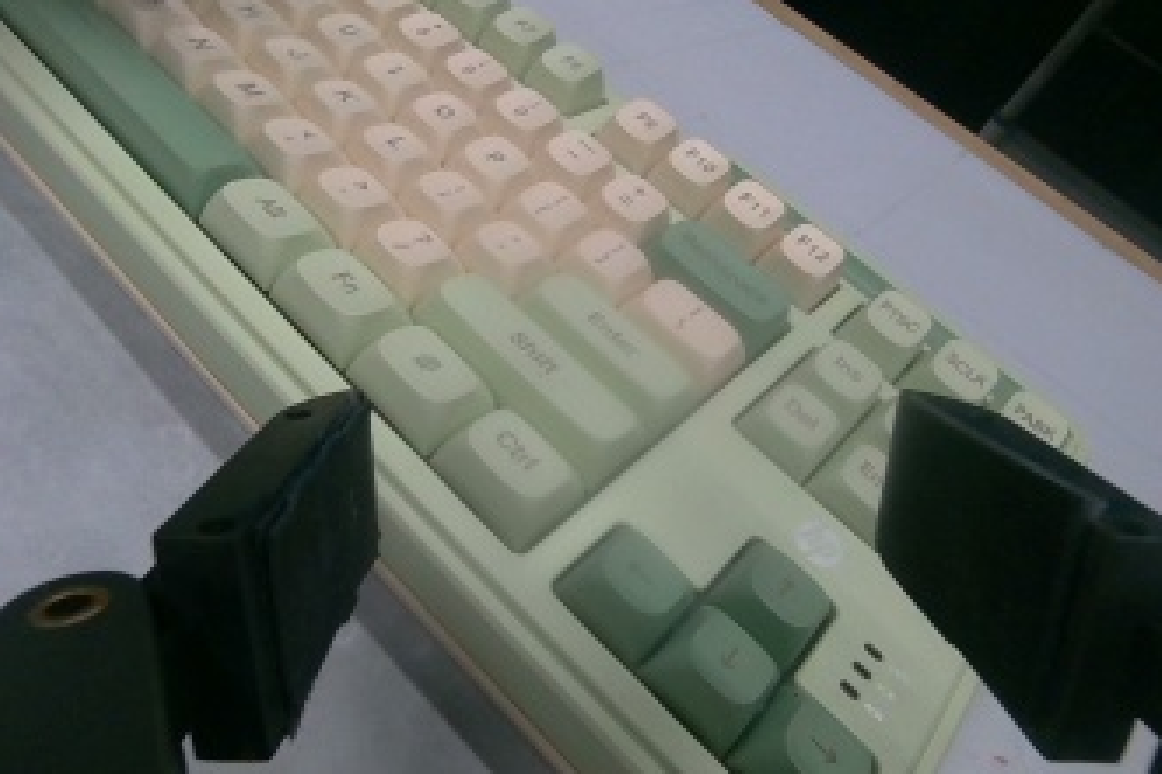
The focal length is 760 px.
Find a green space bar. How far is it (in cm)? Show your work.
Pixel: (120, 82)
Edges: (95, 114), (149, 60)
Size in pixels = √((149 - 95)² + (114 - 60)²) = 76 px
Physical size ≈ 1.7 cm
Depth = focal length × physical size / size in pixels = 760 × 1.7 / 76 = 17.0 cm
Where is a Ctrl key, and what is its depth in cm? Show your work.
Pixel: (502, 464)
Edges: (466, 432), (556, 521)
Size in pixels = √((556 - 466)² + (521 - 432)²) = 127 px
Physical size ≈ 2.2 cm
Depth = focal length × physical size / size in pixels = 760 × 2.2 / 127 = 13.2 cm
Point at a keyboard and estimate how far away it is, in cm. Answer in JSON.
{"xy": [414, 222], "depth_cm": 15.9}
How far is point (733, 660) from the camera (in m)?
0.12
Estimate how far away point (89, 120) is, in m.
0.16
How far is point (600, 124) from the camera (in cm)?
21.2
